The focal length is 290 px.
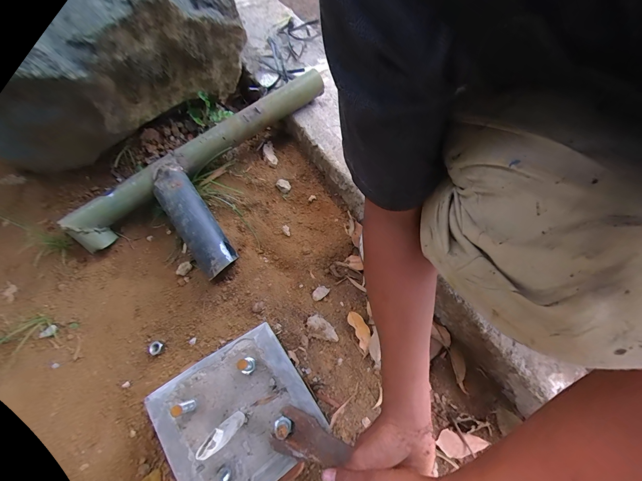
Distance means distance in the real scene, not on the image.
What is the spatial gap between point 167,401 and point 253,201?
401mm

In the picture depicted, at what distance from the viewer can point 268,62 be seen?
70.1 cm

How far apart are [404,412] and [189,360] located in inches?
14.67

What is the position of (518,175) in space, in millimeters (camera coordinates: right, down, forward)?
(128, -42, 185)

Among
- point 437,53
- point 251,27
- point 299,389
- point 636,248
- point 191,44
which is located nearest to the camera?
point 636,248

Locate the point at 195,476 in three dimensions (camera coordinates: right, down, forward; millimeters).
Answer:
(-170, 321, 388)

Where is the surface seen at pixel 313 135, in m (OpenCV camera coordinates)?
(-0.017, -0.231, 0.627)

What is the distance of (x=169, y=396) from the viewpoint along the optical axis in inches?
16.67

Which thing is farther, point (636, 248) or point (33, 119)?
point (33, 119)

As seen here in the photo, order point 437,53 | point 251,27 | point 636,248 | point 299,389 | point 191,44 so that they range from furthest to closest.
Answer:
point 251,27 → point 191,44 → point 299,389 → point 437,53 → point 636,248

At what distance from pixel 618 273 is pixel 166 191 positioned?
594mm

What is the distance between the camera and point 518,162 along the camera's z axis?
188 mm

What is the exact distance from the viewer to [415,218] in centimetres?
33.9

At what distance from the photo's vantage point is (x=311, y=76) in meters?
0.61

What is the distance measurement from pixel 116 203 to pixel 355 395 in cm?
57.3

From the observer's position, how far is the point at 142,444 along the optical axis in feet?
1.54

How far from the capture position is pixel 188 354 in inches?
20.17

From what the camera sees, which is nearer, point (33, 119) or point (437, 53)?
point (437, 53)

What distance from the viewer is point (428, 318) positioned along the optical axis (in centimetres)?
35.8

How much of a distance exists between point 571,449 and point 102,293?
2.299 feet

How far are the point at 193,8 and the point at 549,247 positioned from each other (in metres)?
0.61

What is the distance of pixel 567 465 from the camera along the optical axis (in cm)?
21.8

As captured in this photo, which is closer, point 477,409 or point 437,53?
point 437,53
